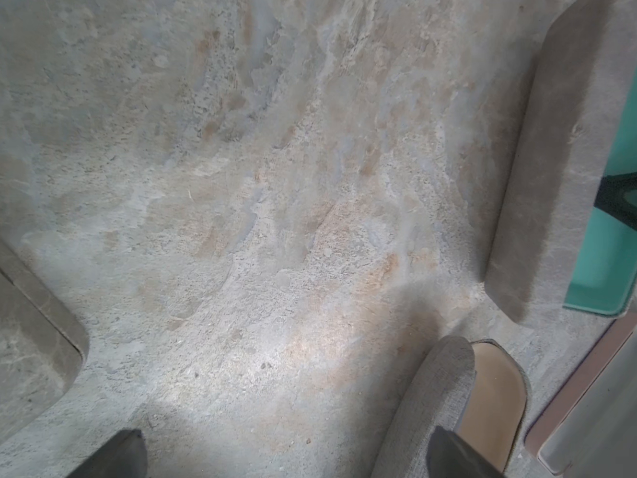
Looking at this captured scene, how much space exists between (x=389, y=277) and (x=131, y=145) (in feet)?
0.520

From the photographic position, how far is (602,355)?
0.329 metres

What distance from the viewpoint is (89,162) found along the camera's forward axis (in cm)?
13.0

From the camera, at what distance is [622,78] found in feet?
0.562

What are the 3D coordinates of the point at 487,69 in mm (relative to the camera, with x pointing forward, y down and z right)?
(205, -93, 98)

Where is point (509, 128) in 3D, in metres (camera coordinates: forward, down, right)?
(0.222, -0.066, 0.121)

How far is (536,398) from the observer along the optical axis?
31.2 centimetres

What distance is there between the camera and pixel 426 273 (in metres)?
0.220

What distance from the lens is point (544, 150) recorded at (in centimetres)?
19.6

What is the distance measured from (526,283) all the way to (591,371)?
20.7 cm

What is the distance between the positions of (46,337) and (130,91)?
9.9 cm

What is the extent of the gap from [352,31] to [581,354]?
34.4 centimetres

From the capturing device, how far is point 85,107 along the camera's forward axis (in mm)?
126

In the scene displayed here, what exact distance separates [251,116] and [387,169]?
0.082 meters

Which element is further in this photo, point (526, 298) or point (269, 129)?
point (526, 298)

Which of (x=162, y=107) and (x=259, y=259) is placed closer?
(x=162, y=107)

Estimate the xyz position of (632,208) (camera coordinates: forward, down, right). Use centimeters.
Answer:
(22.3, -1.7, 19.6)

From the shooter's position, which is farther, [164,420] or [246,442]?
[246,442]

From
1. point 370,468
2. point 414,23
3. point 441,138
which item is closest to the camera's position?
point 414,23

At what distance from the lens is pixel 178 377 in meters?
0.164

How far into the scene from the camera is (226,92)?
0.485ft

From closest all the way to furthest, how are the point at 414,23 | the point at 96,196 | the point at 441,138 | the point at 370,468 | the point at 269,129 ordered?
1. the point at 96,196
2. the point at 269,129
3. the point at 414,23
4. the point at 441,138
5. the point at 370,468

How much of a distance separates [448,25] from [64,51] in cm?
18.6
